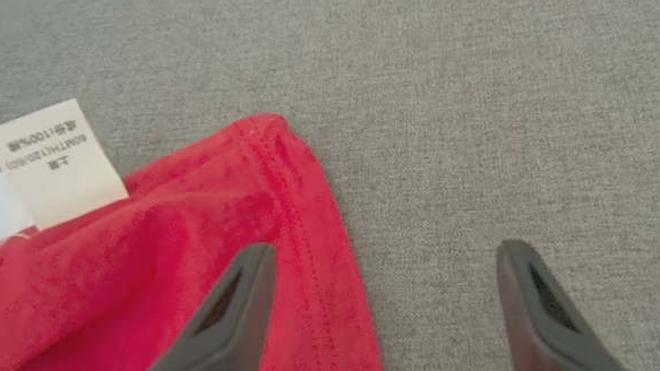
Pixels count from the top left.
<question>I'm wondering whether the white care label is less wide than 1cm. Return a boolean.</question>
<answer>False</answer>
